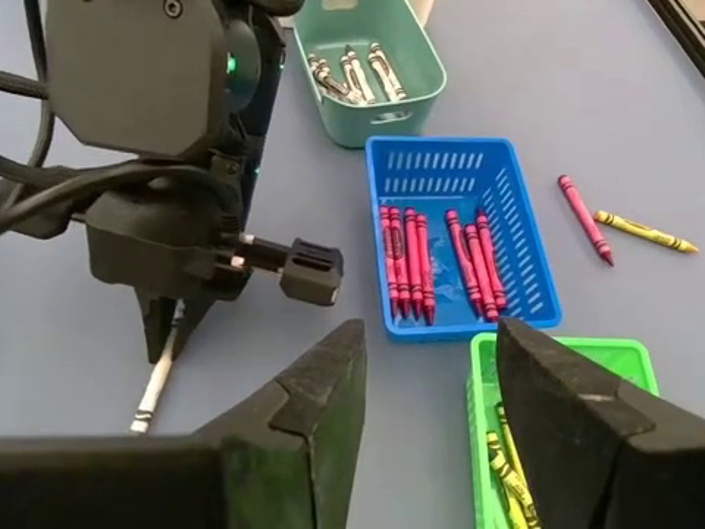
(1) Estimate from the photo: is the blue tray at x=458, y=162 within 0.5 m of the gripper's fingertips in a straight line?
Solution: Yes.
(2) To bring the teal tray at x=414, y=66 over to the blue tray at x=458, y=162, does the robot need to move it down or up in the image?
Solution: Down.
